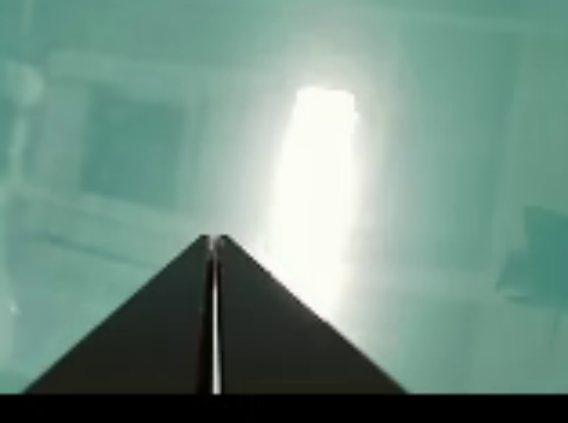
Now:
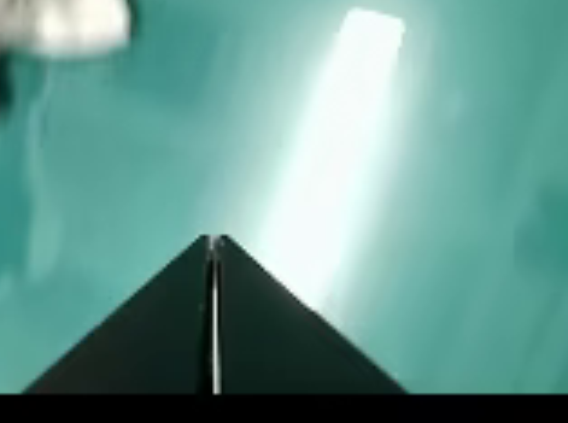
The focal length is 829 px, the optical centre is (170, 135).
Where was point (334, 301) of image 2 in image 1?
hidden
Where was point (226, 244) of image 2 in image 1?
on the gripper
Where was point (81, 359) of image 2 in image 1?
on the gripper
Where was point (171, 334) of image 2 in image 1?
on the gripper
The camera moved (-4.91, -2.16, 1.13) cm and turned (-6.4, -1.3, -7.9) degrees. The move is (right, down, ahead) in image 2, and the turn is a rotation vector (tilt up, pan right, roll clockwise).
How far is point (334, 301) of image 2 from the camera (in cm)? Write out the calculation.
Same point in image 1: hidden, so can't triangulate
Depth by eye ≈ 41.2 cm
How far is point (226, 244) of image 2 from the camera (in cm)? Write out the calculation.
Same point in image 1: it moves with the camera, so can't triangulate
Depth by eye ≈ 16.2 cm
